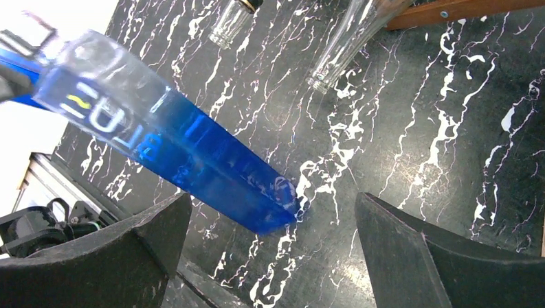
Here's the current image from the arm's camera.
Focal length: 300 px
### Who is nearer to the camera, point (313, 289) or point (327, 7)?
point (313, 289)

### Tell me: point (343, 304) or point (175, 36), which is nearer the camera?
point (343, 304)

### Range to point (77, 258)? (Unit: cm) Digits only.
6.6

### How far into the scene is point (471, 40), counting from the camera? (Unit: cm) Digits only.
33.8

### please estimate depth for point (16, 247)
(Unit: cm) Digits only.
41.1

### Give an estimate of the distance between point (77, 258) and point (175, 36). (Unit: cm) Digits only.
57.0

